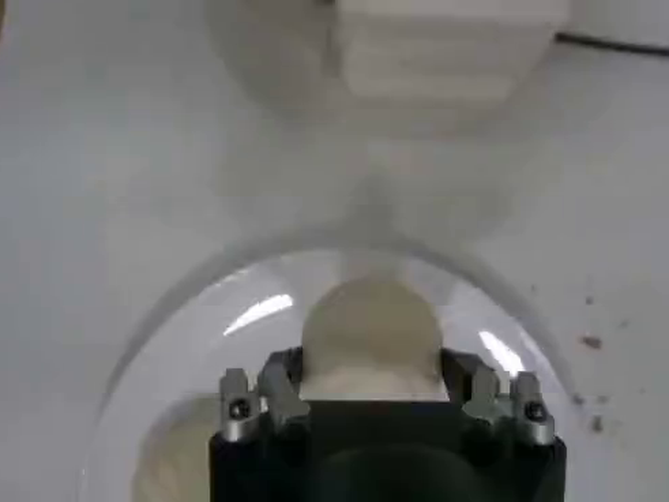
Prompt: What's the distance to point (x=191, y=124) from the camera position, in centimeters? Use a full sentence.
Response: Measured from the camera, point (x=191, y=124) is 34.9 centimeters away.

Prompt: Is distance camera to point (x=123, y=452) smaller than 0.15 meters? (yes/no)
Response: no

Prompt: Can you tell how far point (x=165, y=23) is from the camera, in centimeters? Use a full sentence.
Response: In camera coordinates, point (x=165, y=23) has a depth of 36.8 centimeters.

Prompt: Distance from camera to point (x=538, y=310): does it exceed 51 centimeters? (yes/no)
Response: no

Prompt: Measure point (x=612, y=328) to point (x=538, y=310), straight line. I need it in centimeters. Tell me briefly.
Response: Straight-line distance, point (x=612, y=328) to point (x=538, y=310): 5.7 centimeters.

